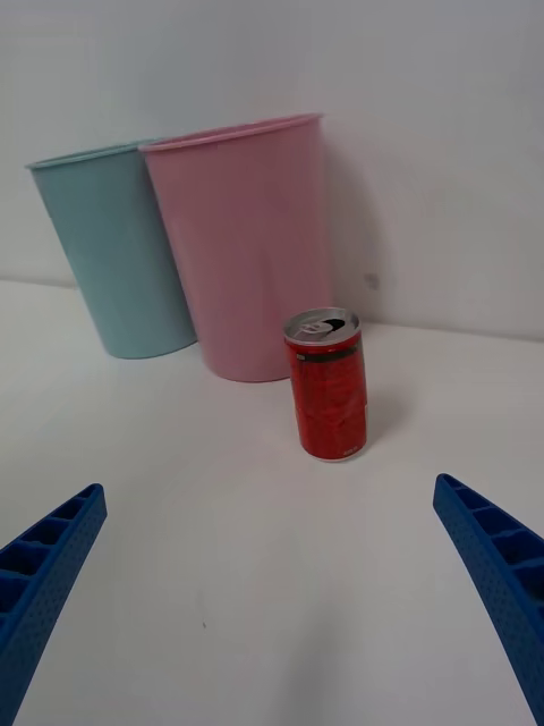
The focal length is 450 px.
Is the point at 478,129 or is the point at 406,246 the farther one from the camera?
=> point at 406,246
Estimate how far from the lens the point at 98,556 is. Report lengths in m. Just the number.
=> 0.290
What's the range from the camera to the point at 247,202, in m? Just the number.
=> 0.358
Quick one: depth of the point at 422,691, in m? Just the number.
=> 0.199
